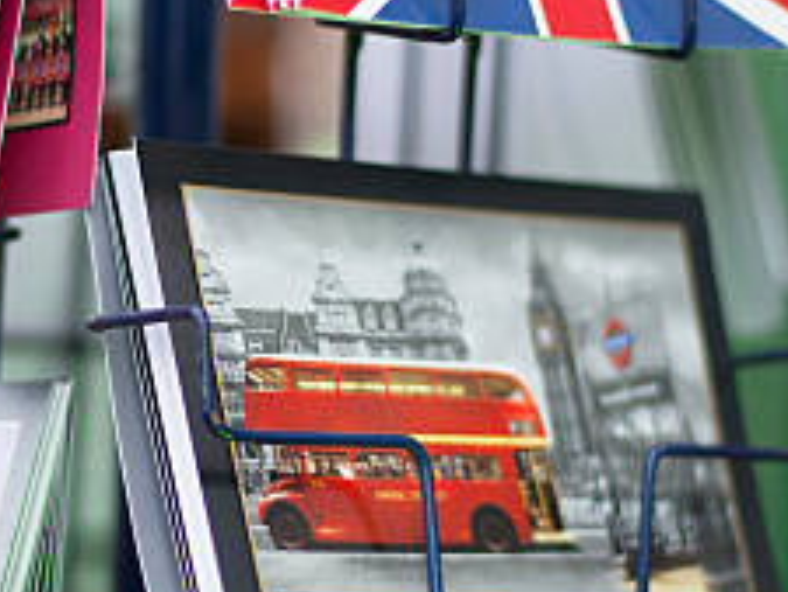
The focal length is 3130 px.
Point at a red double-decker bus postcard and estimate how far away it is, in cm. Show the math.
Position in the image: (460, 383)
Endpoints: (124, 292), (768, 551)
Size in the image = √((768 − 124)² + (551 − 292)²) = 694 px
Real size ≈ 14.8 cm
Depth = focal length × real size ÷ size in the image = 3130 × 14.8 ÷ 694 = 66.7 cm
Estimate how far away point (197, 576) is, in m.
0.622
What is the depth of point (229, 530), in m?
0.627
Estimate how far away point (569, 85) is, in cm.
82.7
